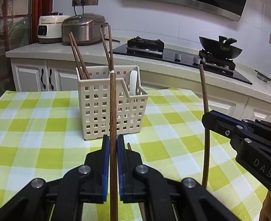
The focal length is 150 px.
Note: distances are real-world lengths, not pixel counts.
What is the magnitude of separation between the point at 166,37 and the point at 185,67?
566 mm

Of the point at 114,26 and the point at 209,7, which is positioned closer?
the point at 209,7

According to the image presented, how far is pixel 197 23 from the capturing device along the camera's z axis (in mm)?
983

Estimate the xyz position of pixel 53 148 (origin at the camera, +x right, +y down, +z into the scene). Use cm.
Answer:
(-17.6, 8.6, 29.2)

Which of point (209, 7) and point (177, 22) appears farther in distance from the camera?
point (177, 22)

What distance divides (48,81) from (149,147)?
0.76 meters

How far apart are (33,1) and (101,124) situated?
1.43m

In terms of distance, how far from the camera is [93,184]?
7.0 centimetres

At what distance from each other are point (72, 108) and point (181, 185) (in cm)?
42.6

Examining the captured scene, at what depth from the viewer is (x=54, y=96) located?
1.571ft

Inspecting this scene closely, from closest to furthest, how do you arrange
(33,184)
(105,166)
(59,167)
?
(33,184)
(105,166)
(59,167)

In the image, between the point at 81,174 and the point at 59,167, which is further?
the point at 59,167

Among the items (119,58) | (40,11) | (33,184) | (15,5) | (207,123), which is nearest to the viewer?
(33,184)

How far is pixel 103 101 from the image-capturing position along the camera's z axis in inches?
11.50

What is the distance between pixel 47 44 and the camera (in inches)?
35.93

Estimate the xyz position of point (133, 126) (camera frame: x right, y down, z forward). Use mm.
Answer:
(-5, 38, 363)

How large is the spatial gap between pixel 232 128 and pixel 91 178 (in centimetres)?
13.3

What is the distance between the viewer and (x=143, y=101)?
0.33m

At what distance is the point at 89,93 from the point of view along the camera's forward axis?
10.68 inches

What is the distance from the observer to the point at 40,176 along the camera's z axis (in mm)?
228

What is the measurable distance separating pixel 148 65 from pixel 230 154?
1.548 feet

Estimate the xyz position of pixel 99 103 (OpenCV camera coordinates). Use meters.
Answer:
(-0.069, -0.014, 0.291)

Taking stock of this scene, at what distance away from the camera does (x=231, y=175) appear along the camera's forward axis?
0.948ft
